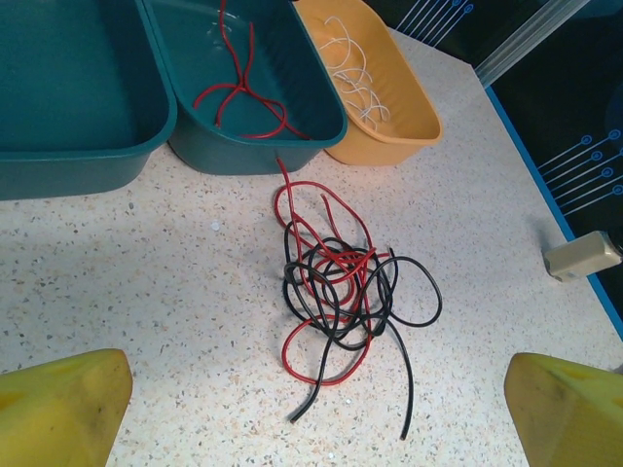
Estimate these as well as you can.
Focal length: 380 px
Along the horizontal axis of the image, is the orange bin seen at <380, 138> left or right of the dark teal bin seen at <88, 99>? right
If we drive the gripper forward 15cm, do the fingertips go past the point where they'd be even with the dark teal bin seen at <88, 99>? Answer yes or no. no
